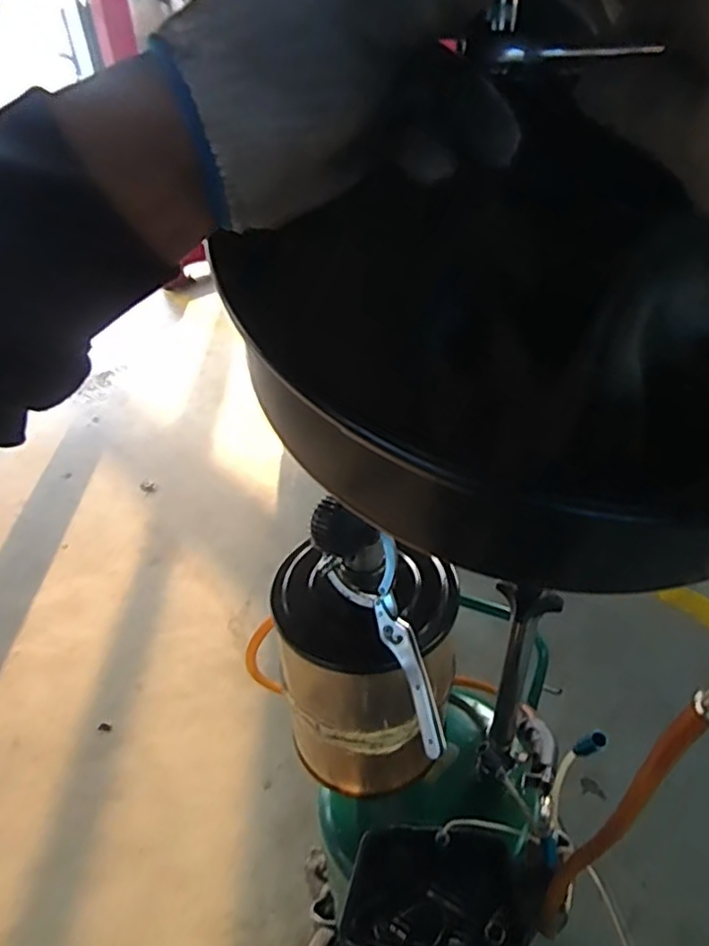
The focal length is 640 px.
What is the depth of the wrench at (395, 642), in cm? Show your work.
Edges: (333, 569), (438, 759)
Real size across the view ~ 23.1 cm
Size in the image = sqrt((438 - 333)**2 + (759 - 569)**2) = 217 px
Depth = focal length * real size / size in the image = 640 * 23.1 / 217 = 68.1 cm
